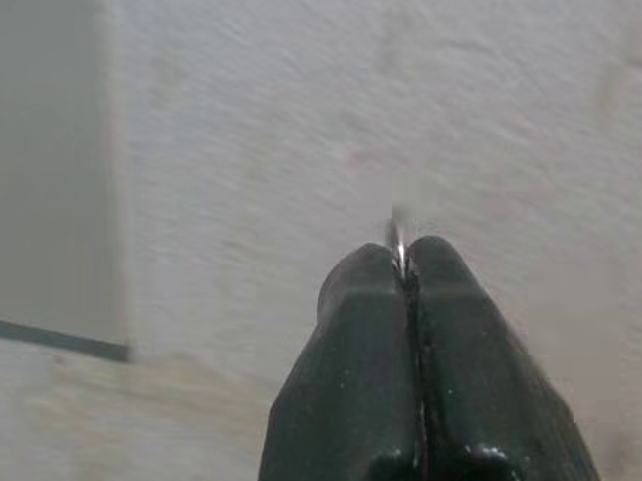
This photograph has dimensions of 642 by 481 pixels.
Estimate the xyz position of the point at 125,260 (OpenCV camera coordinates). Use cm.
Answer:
(-7.2, 0.7, 21.7)

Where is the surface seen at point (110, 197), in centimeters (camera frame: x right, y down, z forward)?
(-7.6, -1.5, 21.0)

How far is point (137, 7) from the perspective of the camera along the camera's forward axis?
0.181m

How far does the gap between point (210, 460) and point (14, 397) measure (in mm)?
100

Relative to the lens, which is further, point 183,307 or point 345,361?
point 183,307

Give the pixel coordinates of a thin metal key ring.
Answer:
(396, 240)

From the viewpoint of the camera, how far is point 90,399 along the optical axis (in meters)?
0.250

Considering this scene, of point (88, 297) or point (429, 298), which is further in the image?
point (88, 297)

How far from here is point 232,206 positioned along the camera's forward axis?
0.639 feet

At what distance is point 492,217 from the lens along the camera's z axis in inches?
6.65

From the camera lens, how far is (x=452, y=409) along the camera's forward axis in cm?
6.0

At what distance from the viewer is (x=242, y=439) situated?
22.8 cm

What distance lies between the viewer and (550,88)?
0.500 feet

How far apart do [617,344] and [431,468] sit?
133 mm

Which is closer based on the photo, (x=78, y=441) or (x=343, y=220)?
(x=343, y=220)

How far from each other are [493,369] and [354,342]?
0.052 feet

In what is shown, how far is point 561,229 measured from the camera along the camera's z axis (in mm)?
164
